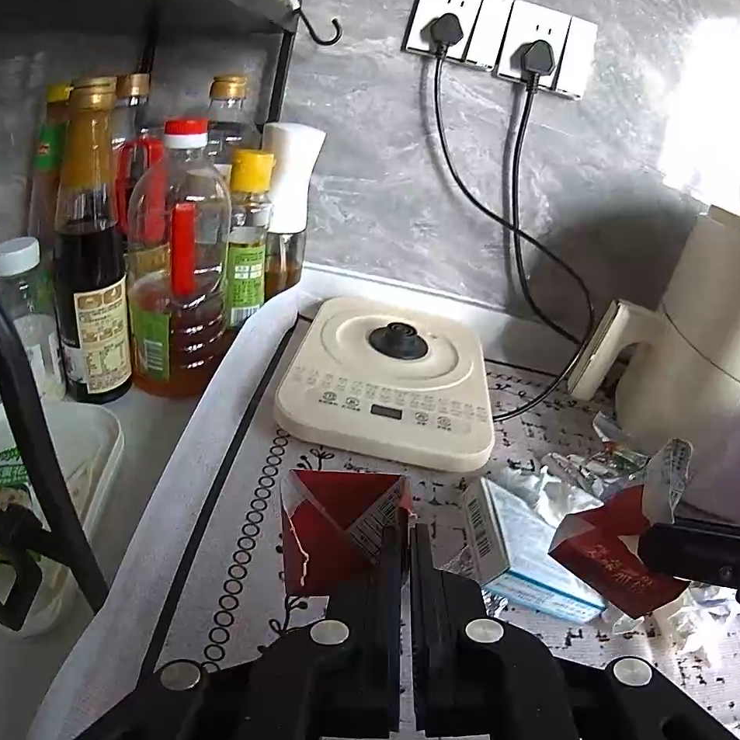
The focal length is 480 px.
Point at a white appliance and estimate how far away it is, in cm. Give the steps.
Pixel: (384, 382)
Edges: (293, 360), (489, 405)
Span in pixels = sqrt((489 - 293)^2 + (405 - 360)^2) = 201 px
Actual span ≈ 16.8 cm
Distance from the camera = focal length * actual span / span in pixels = 480 * 16.8 / 201 = 40.1 cm
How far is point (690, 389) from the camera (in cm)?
34.8
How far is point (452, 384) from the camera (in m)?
0.412
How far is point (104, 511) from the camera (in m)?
0.260
